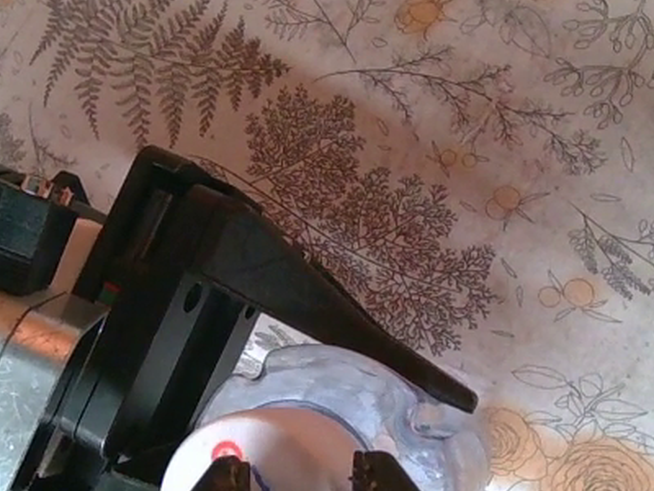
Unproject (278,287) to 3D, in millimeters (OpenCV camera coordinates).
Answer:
(-12, 10, 151)

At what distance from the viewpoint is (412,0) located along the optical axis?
0.955 ft

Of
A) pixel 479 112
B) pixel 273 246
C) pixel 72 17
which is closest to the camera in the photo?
pixel 273 246

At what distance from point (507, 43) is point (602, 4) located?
0.126ft

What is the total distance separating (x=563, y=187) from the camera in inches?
10.34

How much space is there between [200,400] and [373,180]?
0.439 feet

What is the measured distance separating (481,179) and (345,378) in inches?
6.70

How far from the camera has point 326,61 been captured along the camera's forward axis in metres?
0.300

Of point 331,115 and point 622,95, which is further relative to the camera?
point 331,115

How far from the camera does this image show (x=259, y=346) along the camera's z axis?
0.954 ft

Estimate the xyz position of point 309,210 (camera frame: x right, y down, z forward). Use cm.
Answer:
(-0.8, -1.6, 29.4)

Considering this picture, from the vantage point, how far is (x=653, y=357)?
0.807 feet

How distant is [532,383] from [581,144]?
0.098 metres

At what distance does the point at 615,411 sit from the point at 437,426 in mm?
153

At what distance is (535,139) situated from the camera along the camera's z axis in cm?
26.8

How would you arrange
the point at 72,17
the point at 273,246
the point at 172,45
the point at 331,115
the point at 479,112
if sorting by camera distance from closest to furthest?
the point at 273,246
the point at 479,112
the point at 331,115
the point at 172,45
the point at 72,17

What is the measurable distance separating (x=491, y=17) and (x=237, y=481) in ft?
0.821

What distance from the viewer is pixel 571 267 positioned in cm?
25.8

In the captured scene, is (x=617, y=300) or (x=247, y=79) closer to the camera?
(x=617, y=300)

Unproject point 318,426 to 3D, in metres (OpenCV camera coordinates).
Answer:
(-0.001, 0.029, 0.101)

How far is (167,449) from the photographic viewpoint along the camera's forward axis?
0.569 ft

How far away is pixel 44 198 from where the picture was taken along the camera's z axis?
102 mm

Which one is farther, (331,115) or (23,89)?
(23,89)
